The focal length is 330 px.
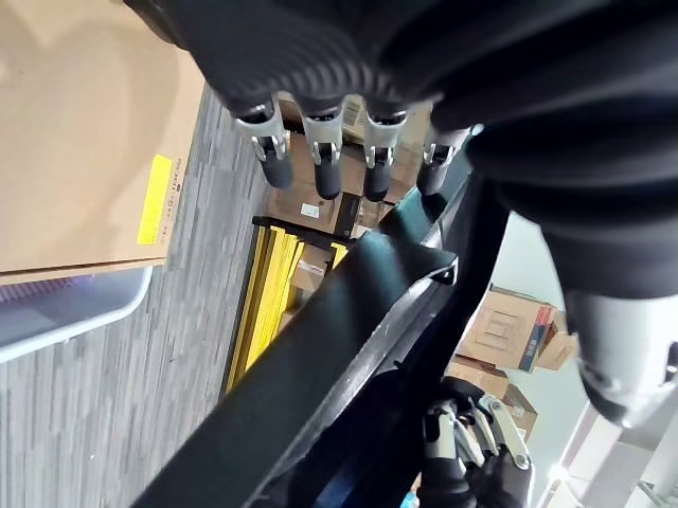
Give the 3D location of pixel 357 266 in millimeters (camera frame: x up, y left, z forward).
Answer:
(3, -4, 129)

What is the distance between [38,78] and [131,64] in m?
0.098

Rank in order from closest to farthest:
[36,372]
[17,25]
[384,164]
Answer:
[384,164]
[17,25]
[36,372]

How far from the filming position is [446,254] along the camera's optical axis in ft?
0.403

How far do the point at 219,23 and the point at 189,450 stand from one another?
0.104 metres

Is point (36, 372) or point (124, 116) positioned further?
point (36, 372)

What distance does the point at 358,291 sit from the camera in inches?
4.76

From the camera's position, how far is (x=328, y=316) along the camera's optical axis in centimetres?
11.6

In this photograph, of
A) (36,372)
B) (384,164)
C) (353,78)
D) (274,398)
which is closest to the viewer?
(353,78)

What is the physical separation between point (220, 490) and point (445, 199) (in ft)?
0.486

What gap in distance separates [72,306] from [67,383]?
87.0 cm

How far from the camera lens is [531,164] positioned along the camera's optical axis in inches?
2.58

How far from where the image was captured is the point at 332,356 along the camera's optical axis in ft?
0.347

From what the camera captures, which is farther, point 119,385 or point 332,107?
point 119,385

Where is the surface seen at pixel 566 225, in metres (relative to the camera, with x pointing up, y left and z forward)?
(0.010, -0.047, 0.071)

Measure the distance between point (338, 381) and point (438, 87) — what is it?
0.081 m

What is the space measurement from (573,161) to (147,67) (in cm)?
41.4

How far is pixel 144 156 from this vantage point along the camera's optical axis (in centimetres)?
36.3

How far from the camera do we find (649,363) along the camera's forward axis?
9.5 cm

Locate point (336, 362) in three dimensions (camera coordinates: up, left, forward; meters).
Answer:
(-0.028, 0.003, 0.104)

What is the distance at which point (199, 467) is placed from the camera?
0.295 feet

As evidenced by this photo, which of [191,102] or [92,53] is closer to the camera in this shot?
[92,53]

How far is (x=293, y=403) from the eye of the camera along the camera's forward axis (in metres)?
0.098
